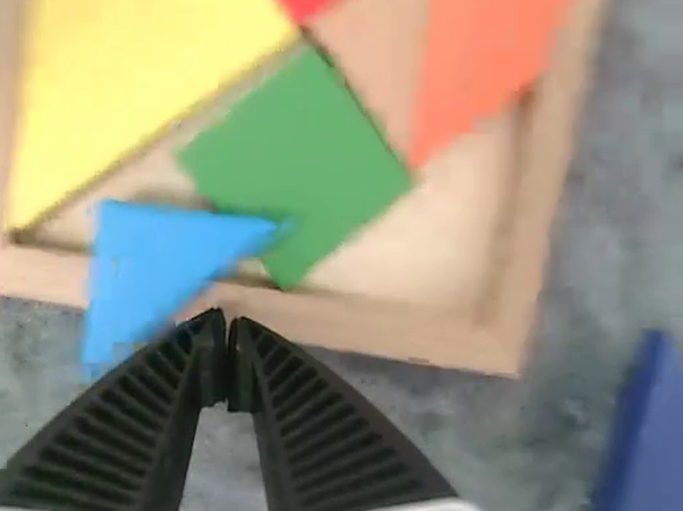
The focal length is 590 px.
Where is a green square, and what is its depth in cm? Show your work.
Position in the image: (300, 156)
Opposite edges: (241, 99), (355, 234)
Size in pixels = √((355 - 241)² + (234 - 99)²) = 177 px
Physical size ≈ 3.8 cm
Depth = focal length · physical size / size in pixels = 590 · 3.8 / 177 = 12.7 cm
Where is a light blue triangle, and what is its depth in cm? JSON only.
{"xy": [148, 277], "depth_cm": 12.3}
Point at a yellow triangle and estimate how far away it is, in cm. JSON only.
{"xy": [135, 44], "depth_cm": 12.1}
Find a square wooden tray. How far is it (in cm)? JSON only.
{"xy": [366, 324], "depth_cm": 13.3}
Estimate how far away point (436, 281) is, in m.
0.136
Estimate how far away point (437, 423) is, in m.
0.140
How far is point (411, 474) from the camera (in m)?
0.082
